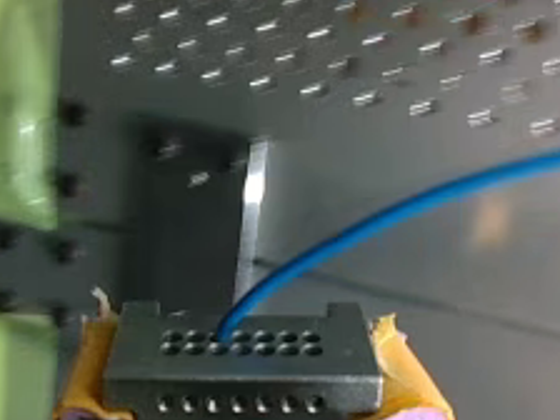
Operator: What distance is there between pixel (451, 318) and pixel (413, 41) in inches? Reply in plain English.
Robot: The straight-line distance between pixel (451, 318) and pixel (413, 41) is 3.9 in.
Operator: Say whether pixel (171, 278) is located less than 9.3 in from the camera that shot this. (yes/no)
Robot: No
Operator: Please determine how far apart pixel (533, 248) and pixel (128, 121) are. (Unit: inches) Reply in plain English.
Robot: Pixel (533, 248) and pixel (128, 121) sit about 6.3 in from each other.
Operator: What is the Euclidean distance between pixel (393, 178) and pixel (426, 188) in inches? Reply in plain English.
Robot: Measured in 3D, the distance from pixel (393, 178) to pixel (426, 188) is 0.5 in.
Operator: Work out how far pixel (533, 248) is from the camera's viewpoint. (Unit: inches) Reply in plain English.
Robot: The camera is separated from pixel (533, 248) by 10.4 in.
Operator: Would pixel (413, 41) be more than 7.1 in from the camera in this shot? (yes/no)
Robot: Yes
